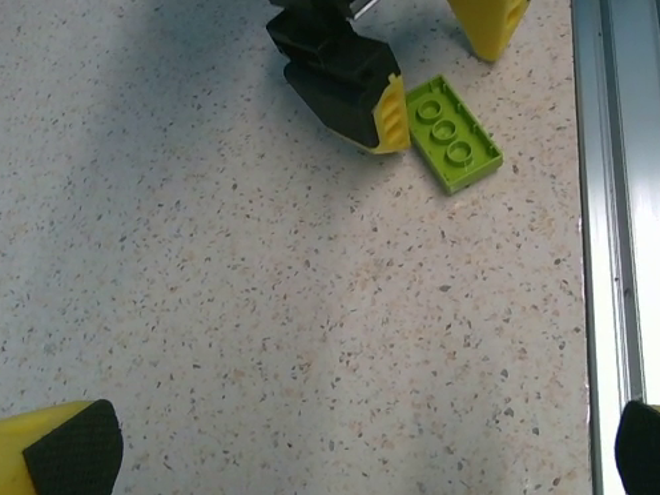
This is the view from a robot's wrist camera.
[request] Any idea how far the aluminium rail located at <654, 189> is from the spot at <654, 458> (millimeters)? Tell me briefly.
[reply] Just about 198 mm.
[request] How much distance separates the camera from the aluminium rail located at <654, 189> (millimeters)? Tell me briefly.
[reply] Estimated at 237 mm.
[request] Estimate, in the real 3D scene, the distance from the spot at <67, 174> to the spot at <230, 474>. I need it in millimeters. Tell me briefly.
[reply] Roughly 226 mm in a straight line.
